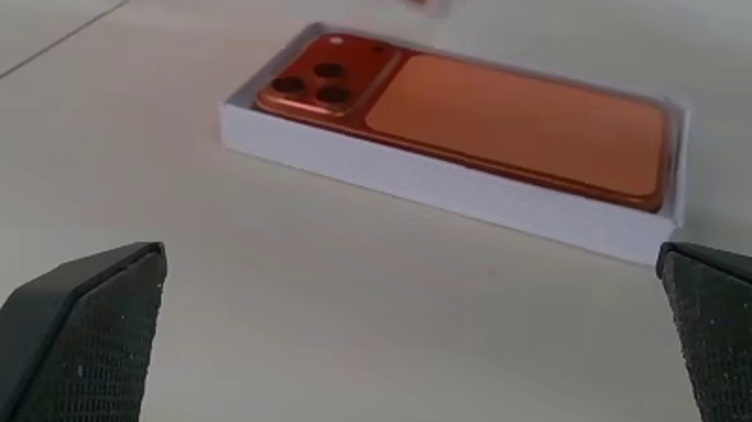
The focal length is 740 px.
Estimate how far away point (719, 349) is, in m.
0.09
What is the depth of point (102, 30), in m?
0.38
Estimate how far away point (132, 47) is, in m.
0.37
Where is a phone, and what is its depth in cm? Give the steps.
Location: (559, 134)
Endpoints: (286, 68), (669, 160)
Size in the image = sqrt((669 - 286)**2 + (160 - 68)**2) = 394 px
Real size ~ 15.5 cm
Depth = focal length * real size / size in the image = 740 * 15.5 / 394 = 29.1 cm
